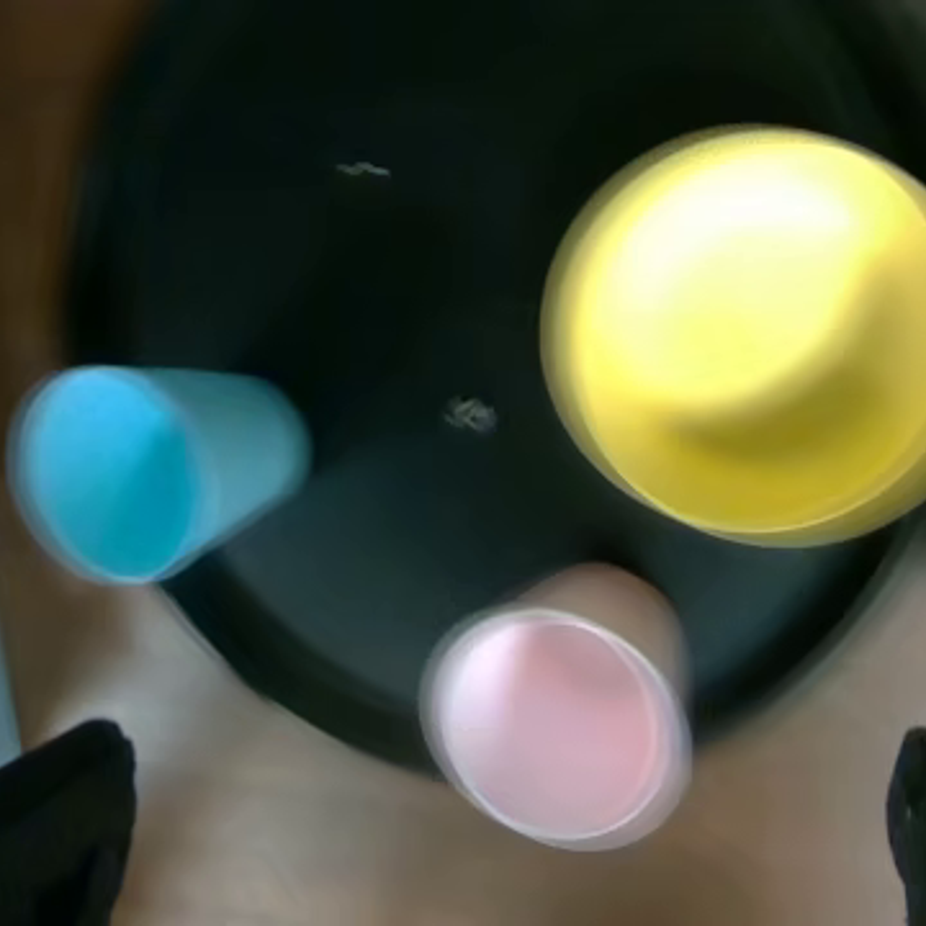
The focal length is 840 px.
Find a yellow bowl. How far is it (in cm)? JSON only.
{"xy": [775, 333], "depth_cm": 29.0}
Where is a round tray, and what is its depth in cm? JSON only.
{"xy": [356, 153], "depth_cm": 33.0}
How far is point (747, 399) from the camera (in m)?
0.295
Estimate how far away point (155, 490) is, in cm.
32.3
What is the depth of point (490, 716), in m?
0.277
